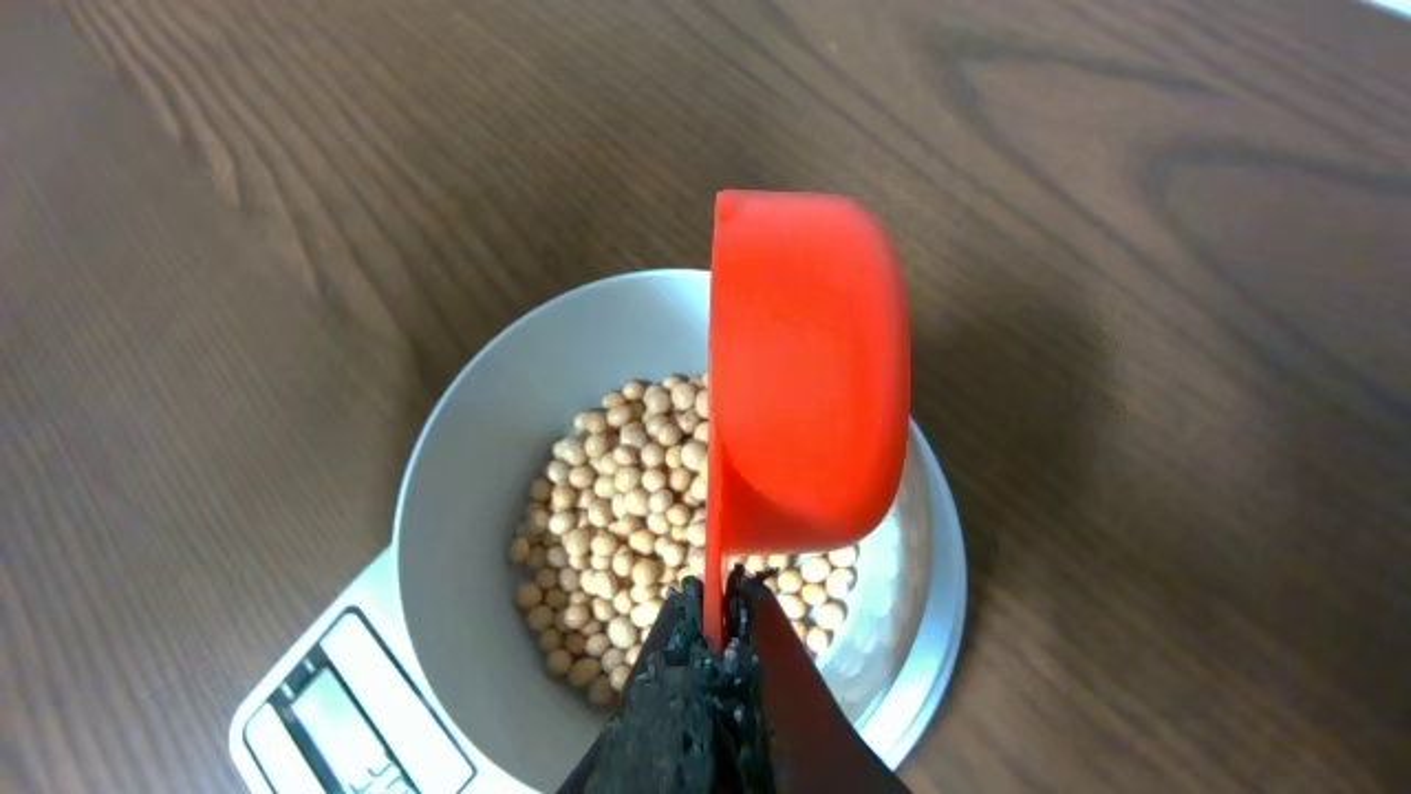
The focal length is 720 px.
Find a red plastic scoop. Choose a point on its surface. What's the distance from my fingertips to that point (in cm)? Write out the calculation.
Where the fingertips would meet: at (696, 656), depth ≈ 9.5 cm
Red plastic scoop: at (810, 345), depth ≈ 9.5 cm
Forward = object depth - fingertip depth = 9.5 - 9.5 = 0.0 cm
Right of the fingertips ≈ 1.5 cm
Down from the fingertips ≈ -4.1 cm
Straight-line distance = √(forward² + right² + down²) = √(0.0² + 1.5² + (-4.1)²) = 4.4 cm
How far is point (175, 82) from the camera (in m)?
0.365
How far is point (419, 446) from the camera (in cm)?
16.9
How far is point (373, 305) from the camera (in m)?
0.292
